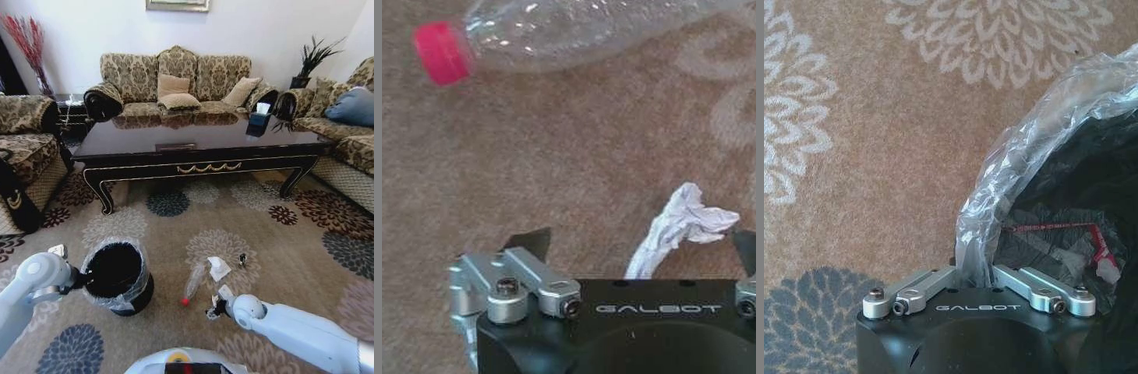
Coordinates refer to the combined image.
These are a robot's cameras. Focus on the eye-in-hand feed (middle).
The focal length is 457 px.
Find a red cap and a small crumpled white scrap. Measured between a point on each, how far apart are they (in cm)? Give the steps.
Red cap: pixel (443, 51), depth ≈ 22.0 cm
Small crumpled white scrap: pixel (683, 223), depth ≈ 23.7 cm
Difference across the image ≈ 14.7 cm
Depth difference = 23.7 - 22.0 = 1.7 cm
Total distance = sqrt(difference across the image^2 + depth difference^2) = sqrt(14.7^2 + 1.7^2) = 14.8 cm
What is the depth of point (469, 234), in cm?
23.6
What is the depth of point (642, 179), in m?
0.253
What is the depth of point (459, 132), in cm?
25.2
